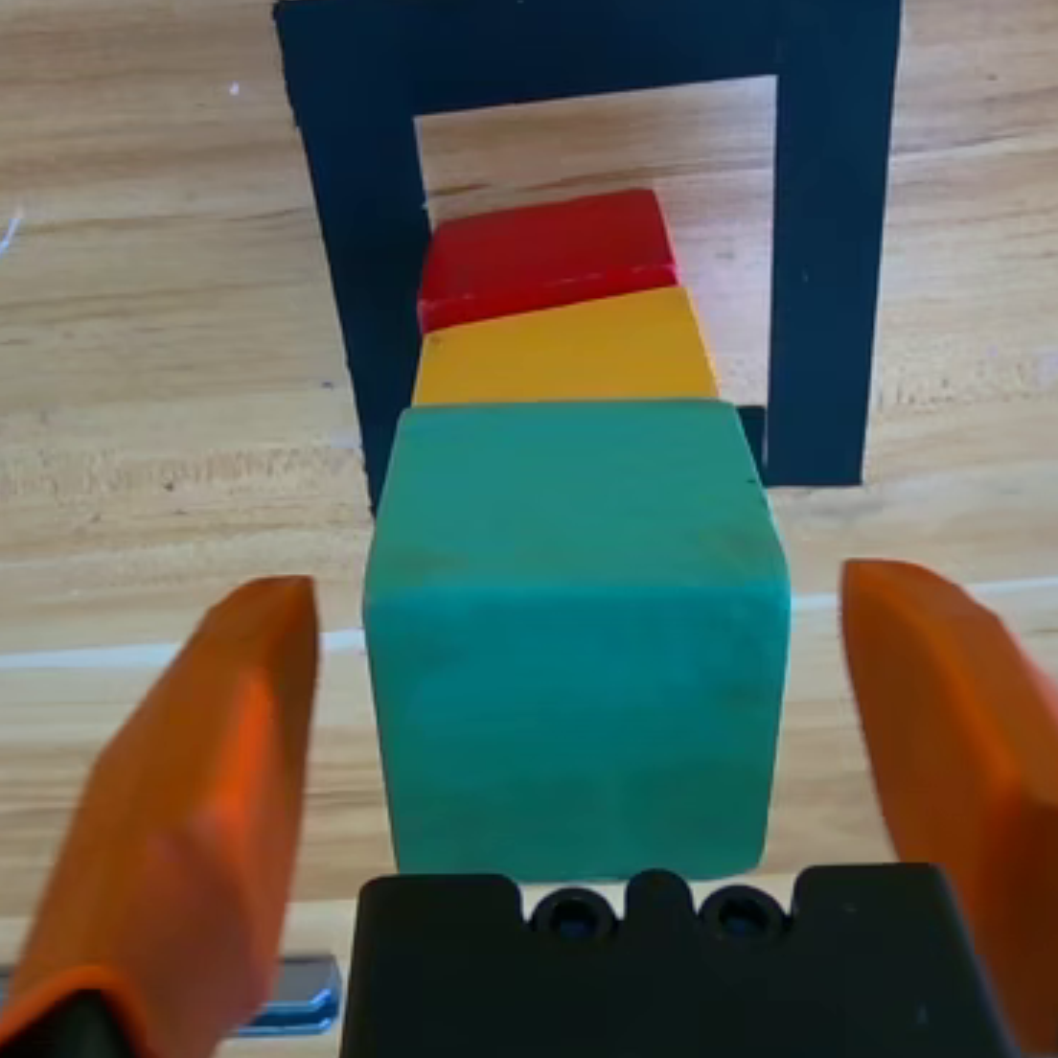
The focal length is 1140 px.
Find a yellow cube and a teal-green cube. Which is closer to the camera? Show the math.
Yellow cube: at (633, 346), depth ≈ 15.1 cm
Teal-green cube: at (576, 610), depth ≈ 10.8 cm
Compare the depths: 10.8 < 15.1
Closer to the camera: teal-green cube
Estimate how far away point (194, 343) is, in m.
0.220
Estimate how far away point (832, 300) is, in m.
0.213
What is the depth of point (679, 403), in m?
0.132
